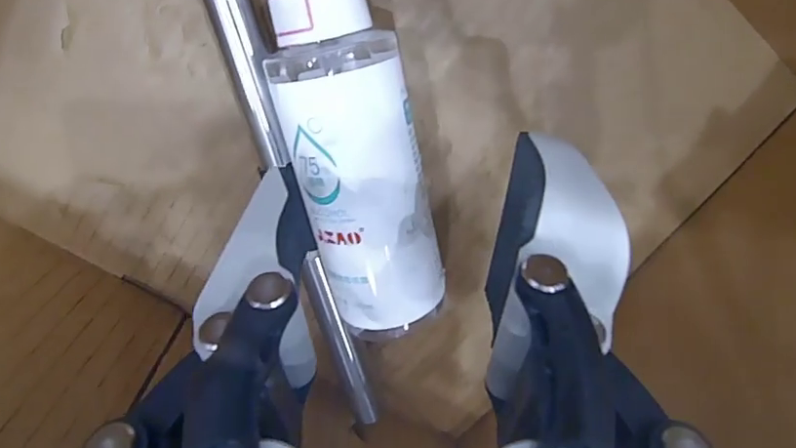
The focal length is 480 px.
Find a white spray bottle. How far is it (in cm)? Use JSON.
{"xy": [337, 72], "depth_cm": 12.9}
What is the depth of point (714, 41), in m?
0.166
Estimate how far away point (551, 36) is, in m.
0.164
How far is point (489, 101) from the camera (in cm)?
17.3
